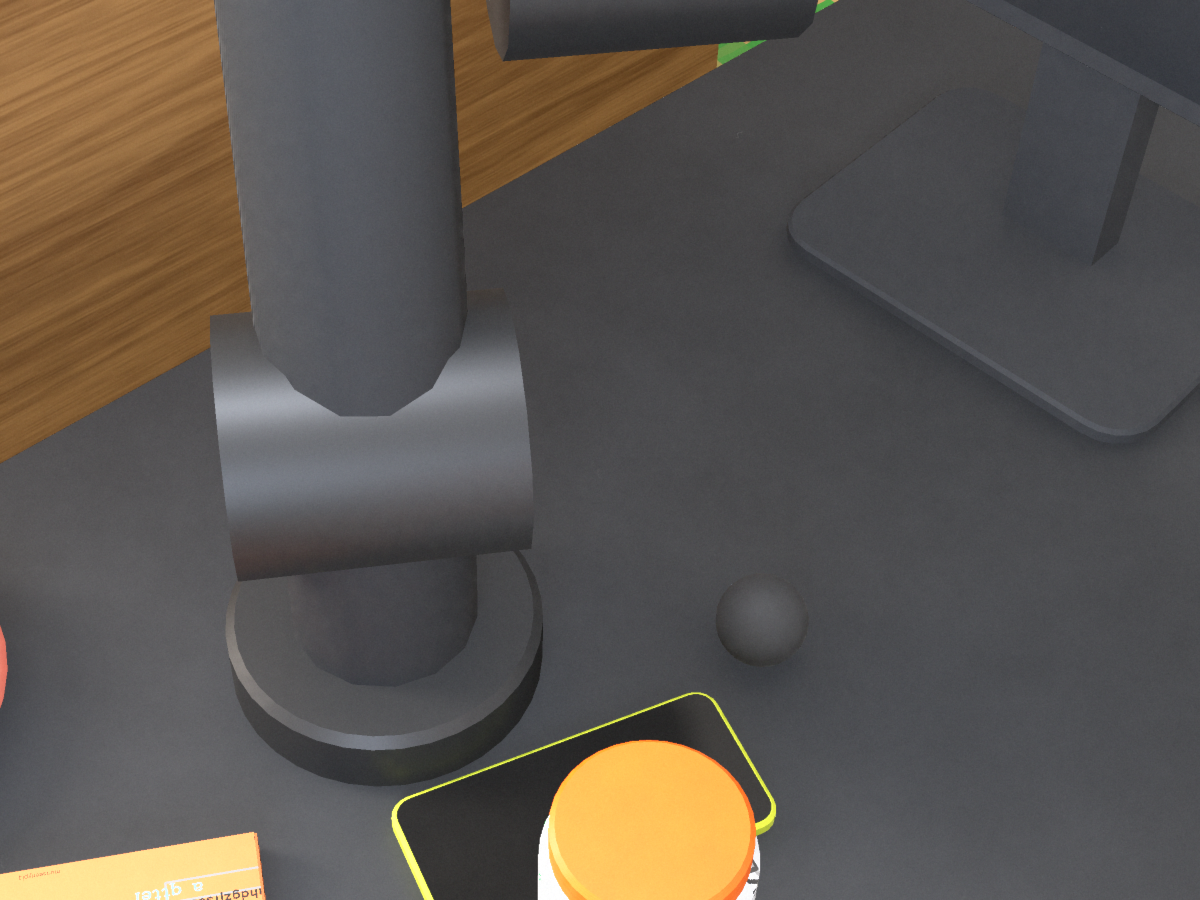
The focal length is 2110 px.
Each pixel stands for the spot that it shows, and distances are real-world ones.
Euclidean distance the point at (x=467, y=175) to the point at (x=268, y=843):
75.4 centimeters.
distance from camera to the point at (x=139, y=469):
97.3 centimeters.
nearest to cam (the point at (x=786, y=699)|the point at (x=467, y=175)):
The point at (x=786, y=699).
the point at (x=801, y=305) / the point at (x=255, y=2) distance:
44.8 centimeters.
the point at (x=568, y=849) compared to the point at (x=801, y=305), nearer:
The point at (x=568, y=849).
estimated 3D distance, the point at (x=139, y=469) to the point at (x=568, y=849):
36.5 centimeters.
greater camera distance (the point at (x=255, y=2), the point at (x=268, y=843)):
The point at (x=268, y=843).
